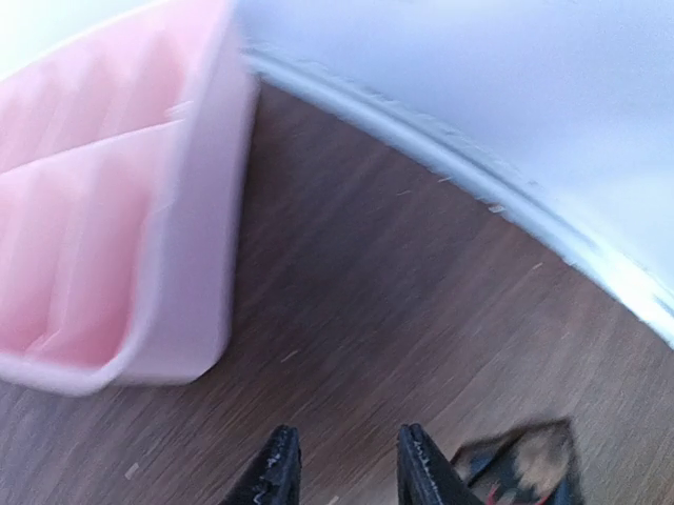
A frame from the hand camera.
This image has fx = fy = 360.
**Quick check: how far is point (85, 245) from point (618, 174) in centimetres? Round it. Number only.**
30

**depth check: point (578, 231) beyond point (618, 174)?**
yes

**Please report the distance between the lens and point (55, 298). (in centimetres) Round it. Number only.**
17

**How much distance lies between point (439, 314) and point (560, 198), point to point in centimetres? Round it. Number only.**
15

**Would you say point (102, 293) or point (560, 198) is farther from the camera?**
point (560, 198)

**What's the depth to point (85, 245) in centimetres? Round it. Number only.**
14

